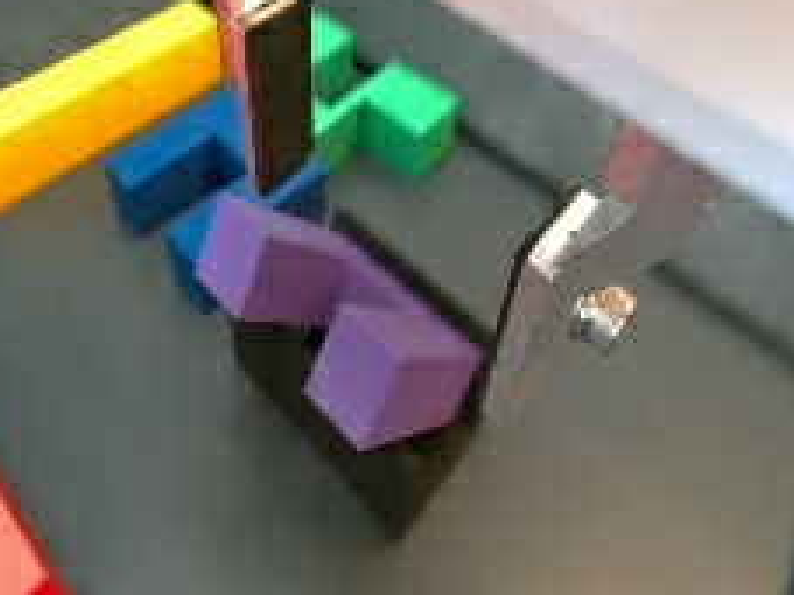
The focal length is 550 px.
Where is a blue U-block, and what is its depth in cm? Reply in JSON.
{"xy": [176, 169], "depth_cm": 35.2}
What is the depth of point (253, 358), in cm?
28.9
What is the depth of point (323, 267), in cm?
26.2
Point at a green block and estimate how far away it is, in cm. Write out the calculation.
Position in the image: (407, 117)
Endpoints: (360, 92), (449, 147)
Size in pixels = √((449 − 360)² + (147 − 92)²) = 105 px
Actual size ≈ 7.2 cm
Depth = focal length × actual size ÷ size in pixels = 550 × 7.2 ÷ 105 = 37.7 cm
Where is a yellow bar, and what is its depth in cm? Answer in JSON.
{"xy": [8, 145], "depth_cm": 35.0}
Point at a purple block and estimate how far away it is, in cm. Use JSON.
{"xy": [379, 376], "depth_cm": 19.7}
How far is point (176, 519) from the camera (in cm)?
26.2
